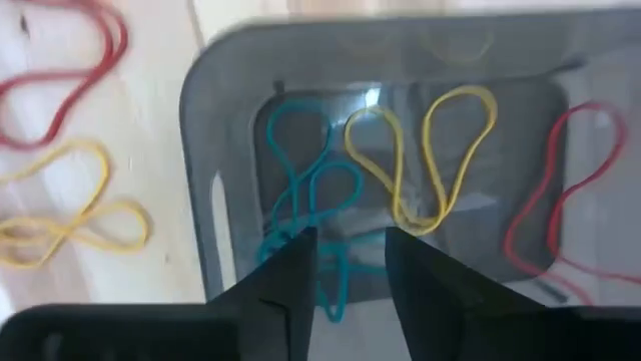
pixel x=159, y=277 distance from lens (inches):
7
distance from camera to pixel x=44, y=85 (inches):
6
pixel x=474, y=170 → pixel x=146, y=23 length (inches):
7
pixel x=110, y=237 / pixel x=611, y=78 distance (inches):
11
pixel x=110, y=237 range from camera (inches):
7
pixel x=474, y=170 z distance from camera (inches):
7
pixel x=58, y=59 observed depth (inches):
6
